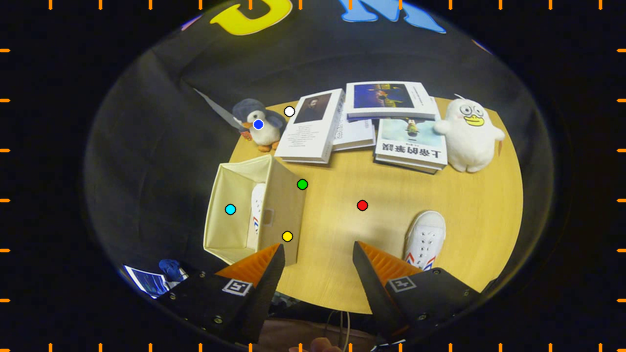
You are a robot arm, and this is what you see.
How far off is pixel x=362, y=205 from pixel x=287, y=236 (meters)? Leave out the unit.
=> 0.192
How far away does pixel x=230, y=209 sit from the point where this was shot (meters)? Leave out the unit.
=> 0.391
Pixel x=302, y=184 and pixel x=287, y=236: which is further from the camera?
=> pixel x=302, y=184
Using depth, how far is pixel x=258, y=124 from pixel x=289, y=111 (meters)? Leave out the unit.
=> 0.236
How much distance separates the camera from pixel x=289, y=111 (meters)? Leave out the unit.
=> 0.609
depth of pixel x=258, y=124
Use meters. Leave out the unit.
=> 0.430
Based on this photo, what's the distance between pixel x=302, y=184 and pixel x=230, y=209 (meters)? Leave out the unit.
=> 0.220
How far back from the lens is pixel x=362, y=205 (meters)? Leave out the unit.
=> 0.365
